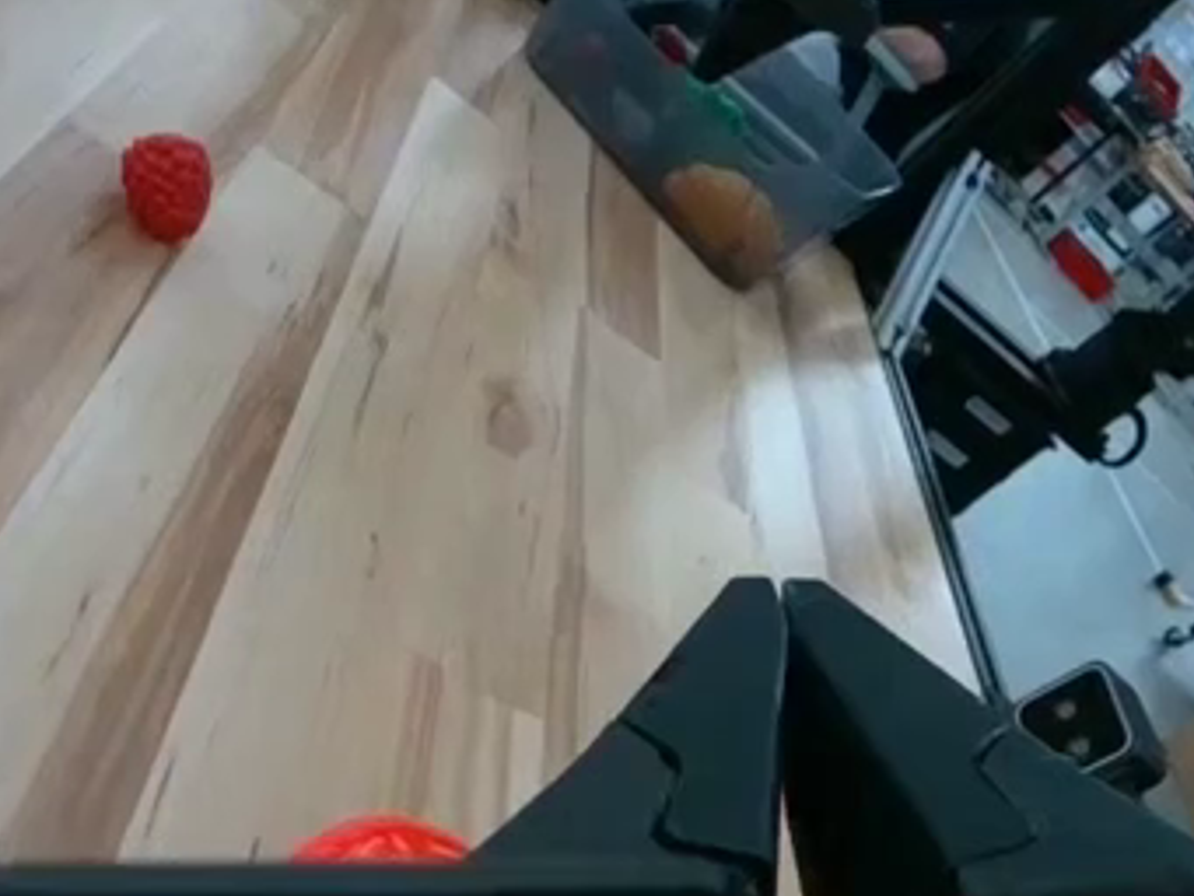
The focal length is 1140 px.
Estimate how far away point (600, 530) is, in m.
0.370
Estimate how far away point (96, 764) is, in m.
0.205
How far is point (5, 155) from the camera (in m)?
0.287
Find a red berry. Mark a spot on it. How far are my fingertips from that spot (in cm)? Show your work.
Where the fingertips would meet: pixel (799, 638), depth ~ 11.0 cm
Red berry: pixel (162, 166), depth ~ 30.0 cm
Ahead = object depth - fingertip depth = 30.0 - 11.0 = 19.0 cm
Right of the fingertips ~ -15.1 cm
Down from the fingertips ~ -9.2 cm
Distance = sqrt(ahead**2 + right**2 + down**2) = sqrt(19.0**2 + (-15.1)**2 + (-9.2)**2) = 26.0 cm
